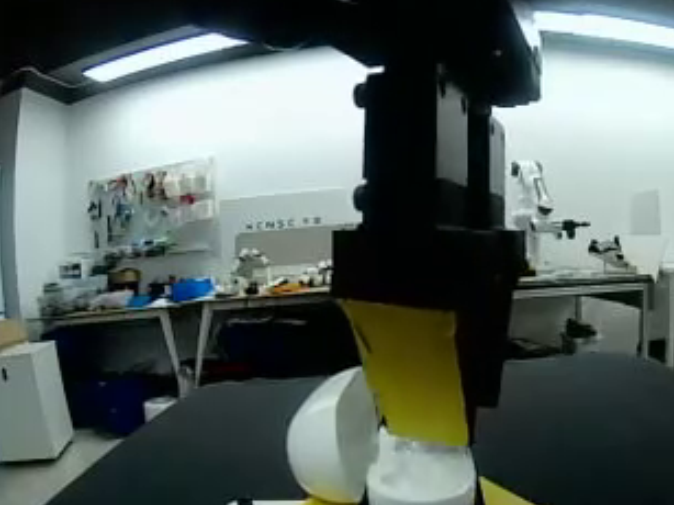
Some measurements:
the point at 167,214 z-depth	3.29 m
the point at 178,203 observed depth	3.27 m
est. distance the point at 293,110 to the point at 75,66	1.92 m
